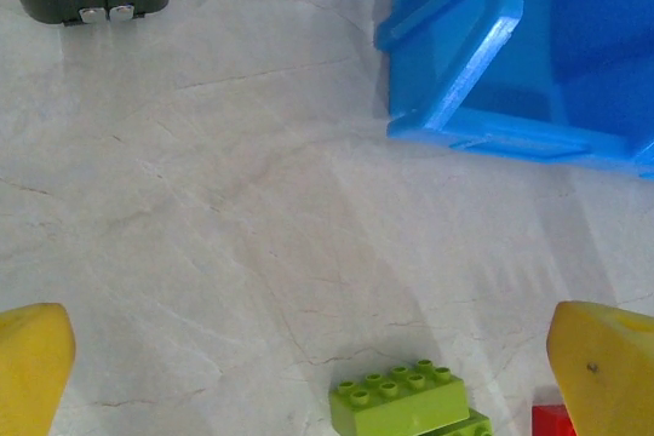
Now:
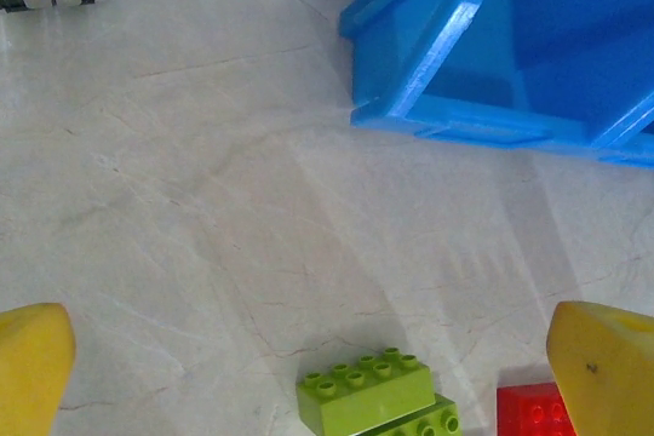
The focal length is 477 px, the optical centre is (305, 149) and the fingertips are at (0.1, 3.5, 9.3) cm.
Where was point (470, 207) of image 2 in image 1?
[506, 221]
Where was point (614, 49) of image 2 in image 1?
out of view
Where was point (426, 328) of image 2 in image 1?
[460, 342]
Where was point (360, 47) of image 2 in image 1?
[396, 60]
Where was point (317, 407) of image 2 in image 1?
[351, 415]
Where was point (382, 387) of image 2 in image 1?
[415, 399]
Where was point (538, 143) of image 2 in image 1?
[576, 157]
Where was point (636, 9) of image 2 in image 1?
out of view
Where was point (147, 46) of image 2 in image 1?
[192, 58]
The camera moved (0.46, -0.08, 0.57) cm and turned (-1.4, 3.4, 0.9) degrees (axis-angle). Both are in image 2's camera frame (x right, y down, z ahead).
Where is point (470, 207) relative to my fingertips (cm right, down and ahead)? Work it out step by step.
Same point in image 1: (506, 221)
Lens distortion: small
With the camera's turn undone = (506, 221) rotated by (1.4, -3.4, -0.9) degrees = (474, 205)
Parallax in x = 474 − 470 = 4 px, too small to triangulate
Depth by eye ≈ 30.8 cm
Right of the camera = (x − centre x) × depth / focal length = (470 − 305) × 30.8 / 477 = 10.7 cm
Down from the camera = (y − centre y) × depth / focal length = (207 − 149) × 30.8 / 477 = 3.7 cm
Offset = (right, down, depth) − fingertips = (10.7, 3.7, 30.8) − (0.1, 3.5, 9.3) = (10.6, 0.2, 21.5) cm
Between the fingers? no
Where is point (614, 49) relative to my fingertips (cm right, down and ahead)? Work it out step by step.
Same point in image 1: out of view, so can't triangulate
Depth by eye ≈ 26.7 cm
Right of the camera ≈ 17.5 cm
Down from the camera ≈ -5.7 cm
Offset = (right, down, depth) − fingertips = (17.5, -5.7, 26.7) − (0.1, 3.5, 9.3) = (17.4, -9.2, 17.4) cm
Between the fingers? no
